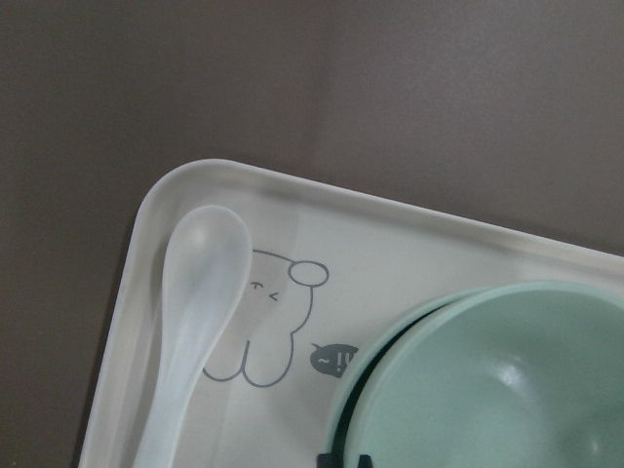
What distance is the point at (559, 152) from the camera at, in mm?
235
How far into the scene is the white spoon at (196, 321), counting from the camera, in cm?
19.6
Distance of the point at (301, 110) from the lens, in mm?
216
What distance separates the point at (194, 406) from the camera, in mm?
207
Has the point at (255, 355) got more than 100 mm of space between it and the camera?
Yep
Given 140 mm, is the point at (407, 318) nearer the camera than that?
Nope
